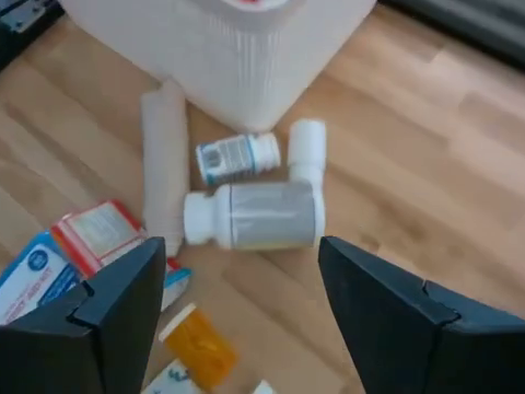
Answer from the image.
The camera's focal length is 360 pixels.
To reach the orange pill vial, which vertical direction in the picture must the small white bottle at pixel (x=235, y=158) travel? Down
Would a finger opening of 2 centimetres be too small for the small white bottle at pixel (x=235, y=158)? Yes
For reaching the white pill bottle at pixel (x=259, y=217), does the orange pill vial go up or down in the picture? Up
